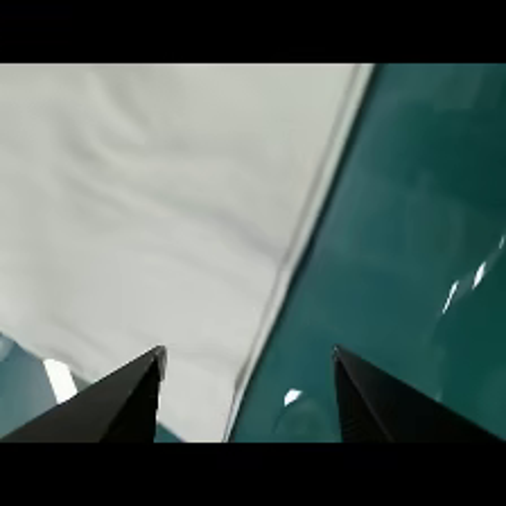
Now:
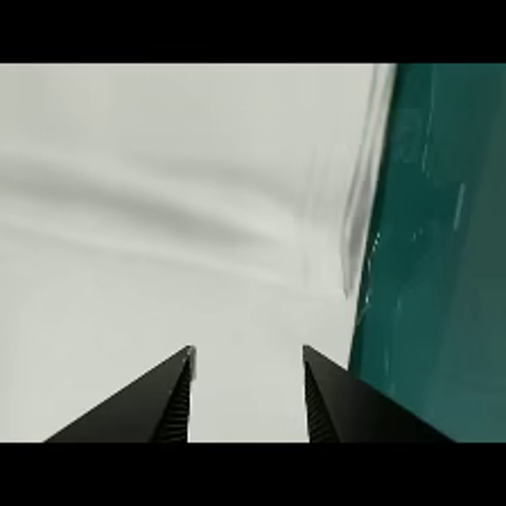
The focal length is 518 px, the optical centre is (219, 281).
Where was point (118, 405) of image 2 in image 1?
on the gripper
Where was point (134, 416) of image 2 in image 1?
on the gripper
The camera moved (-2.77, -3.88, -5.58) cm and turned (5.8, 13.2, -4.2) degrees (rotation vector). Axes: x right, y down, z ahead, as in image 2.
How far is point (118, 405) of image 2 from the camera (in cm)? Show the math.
Match in image 1: it moves with the camera, so can't triangulate
Estimated depth: about 14.6 cm
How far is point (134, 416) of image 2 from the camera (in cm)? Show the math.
Match in image 1: it moves with the camera, so can't triangulate
Estimated depth: about 13.9 cm
